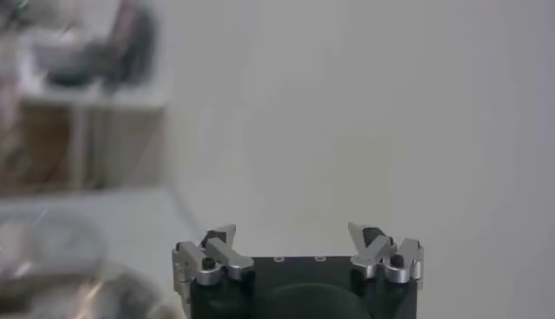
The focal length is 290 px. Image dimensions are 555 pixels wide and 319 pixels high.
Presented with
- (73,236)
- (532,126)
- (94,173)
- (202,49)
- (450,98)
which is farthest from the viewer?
(94,173)

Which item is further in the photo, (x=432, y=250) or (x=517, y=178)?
(x=432, y=250)

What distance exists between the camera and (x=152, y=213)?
0.77m

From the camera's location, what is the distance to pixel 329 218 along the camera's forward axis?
1.568 ft

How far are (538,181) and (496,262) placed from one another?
99 mm

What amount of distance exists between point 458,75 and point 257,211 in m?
0.42

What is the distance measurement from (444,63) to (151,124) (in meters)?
0.92

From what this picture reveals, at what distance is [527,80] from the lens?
0.30m

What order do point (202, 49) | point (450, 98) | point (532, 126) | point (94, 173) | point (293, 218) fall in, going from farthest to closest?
point (94, 173) > point (202, 49) > point (293, 218) > point (450, 98) > point (532, 126)

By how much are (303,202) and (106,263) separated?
1.449 feet

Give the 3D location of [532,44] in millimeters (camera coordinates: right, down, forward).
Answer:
(268, -127, 300)

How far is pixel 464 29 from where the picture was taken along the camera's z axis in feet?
1.12

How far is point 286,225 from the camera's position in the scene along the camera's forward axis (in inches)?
21.42

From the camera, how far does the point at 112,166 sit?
131.1 centimetres

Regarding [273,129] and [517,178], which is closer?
[517,178]

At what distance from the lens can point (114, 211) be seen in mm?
731

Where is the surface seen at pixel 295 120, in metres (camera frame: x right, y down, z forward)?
(0.029, -0.081, 0.529)

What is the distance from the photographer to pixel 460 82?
345 mm

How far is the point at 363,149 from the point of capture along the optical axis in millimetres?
434

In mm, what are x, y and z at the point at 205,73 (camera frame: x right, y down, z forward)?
(-193, -239, 744)

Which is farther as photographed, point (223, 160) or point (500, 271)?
point (223, 160)

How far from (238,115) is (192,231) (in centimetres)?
34.4

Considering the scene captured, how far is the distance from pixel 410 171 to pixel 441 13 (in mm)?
205
